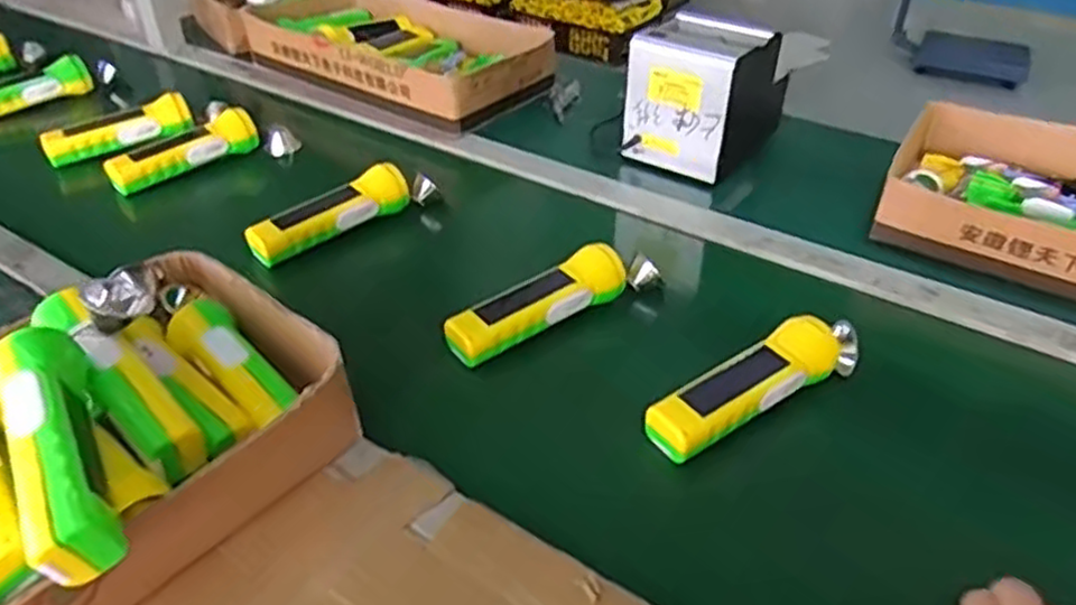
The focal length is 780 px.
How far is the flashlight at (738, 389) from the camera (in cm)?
59.9
